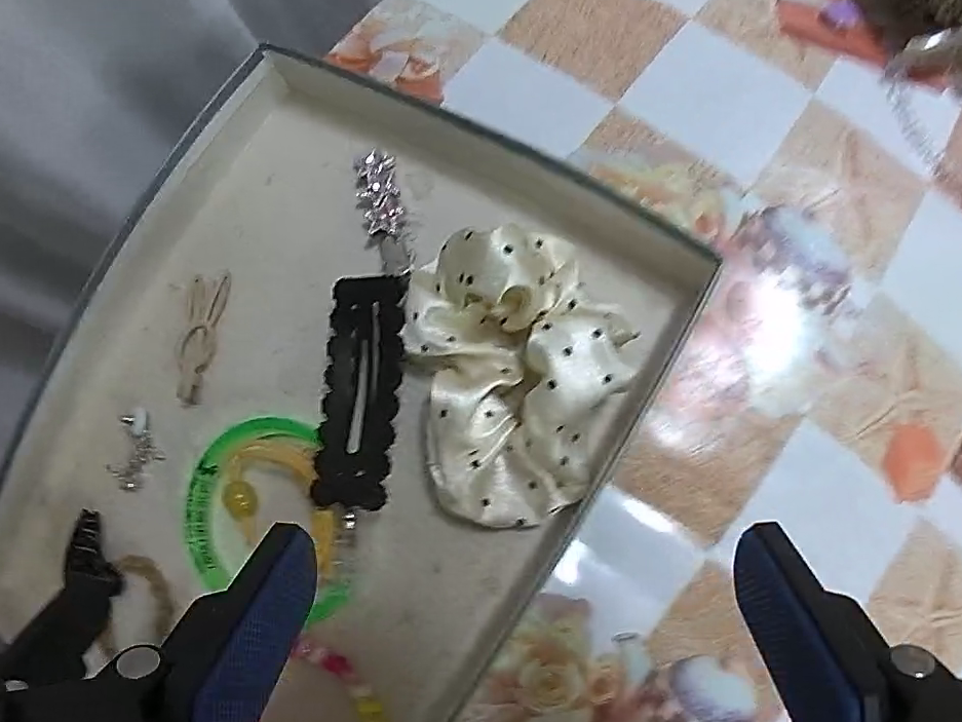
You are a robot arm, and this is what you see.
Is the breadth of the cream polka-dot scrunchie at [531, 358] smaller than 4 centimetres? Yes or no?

no

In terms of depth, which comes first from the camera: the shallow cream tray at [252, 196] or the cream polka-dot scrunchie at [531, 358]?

The cream polka-dot scrunchie is nearer the lens.

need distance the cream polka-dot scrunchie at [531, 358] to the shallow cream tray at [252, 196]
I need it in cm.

Roughly 15.1 centimetres.

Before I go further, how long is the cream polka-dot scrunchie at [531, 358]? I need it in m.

I'd guess 0.095 metres.

